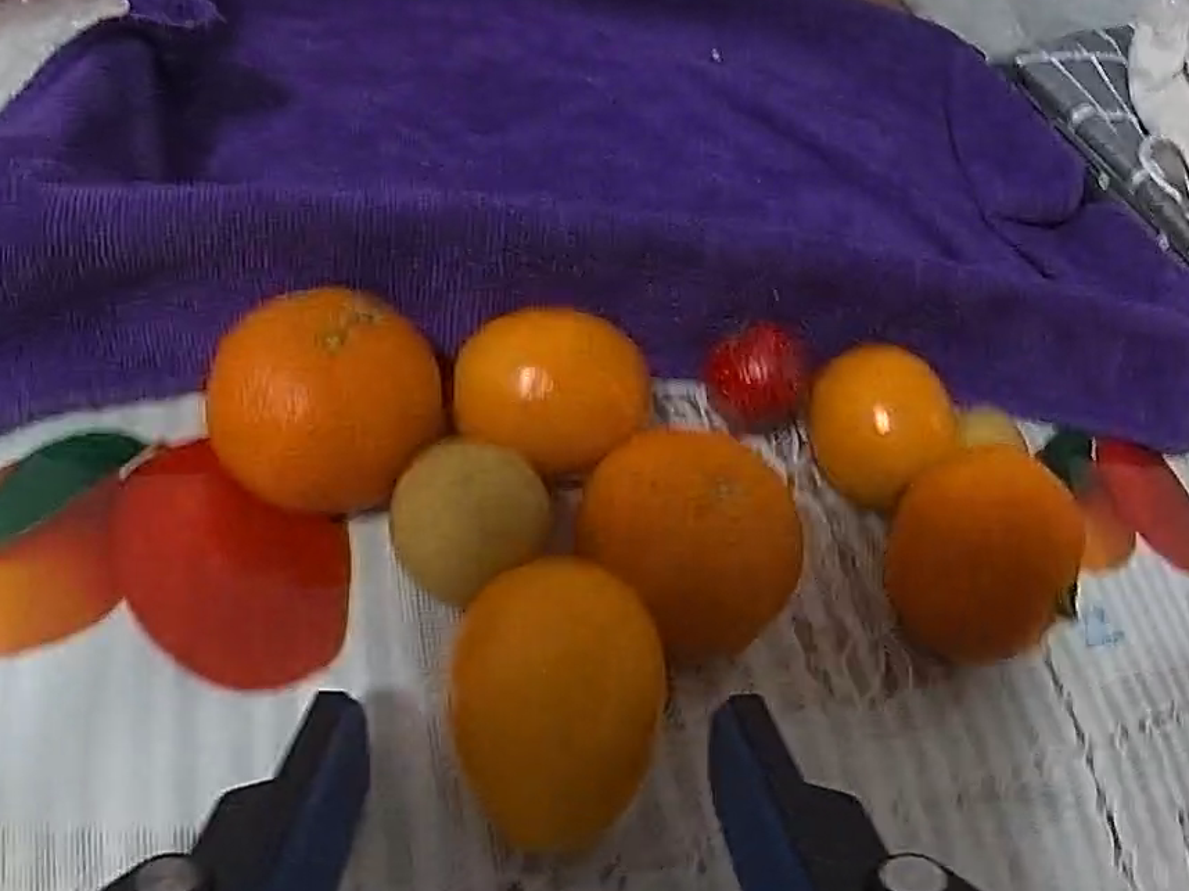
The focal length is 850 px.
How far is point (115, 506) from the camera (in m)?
0.14
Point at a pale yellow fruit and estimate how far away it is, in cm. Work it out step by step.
Location: (470, 507)
Edge pixels: (399, 559), (532, 467)
Span in the image = √((532 - 399)² + (559 - 467)²) = 162 px
Real span ≈ 2.6 cm
Depth = focal length · real span / span in the image = 850 · 2.6 / 162 = 13.6 cm
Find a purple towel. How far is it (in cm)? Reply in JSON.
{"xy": [463, 121], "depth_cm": 22.5}
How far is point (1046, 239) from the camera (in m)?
0.26
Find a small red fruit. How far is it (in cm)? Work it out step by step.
Location: (755, 370)
Edge pixels: (742, 329), (774, 425)
Span in the image = √((774 - 742)² + (425 - 329)²) = 101 px
Real span ≈ 2.1 cm
Depth = focal length · real span / span in the image = 850 · 2.1 / 101 = 17.7 cm
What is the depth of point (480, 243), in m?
0.15
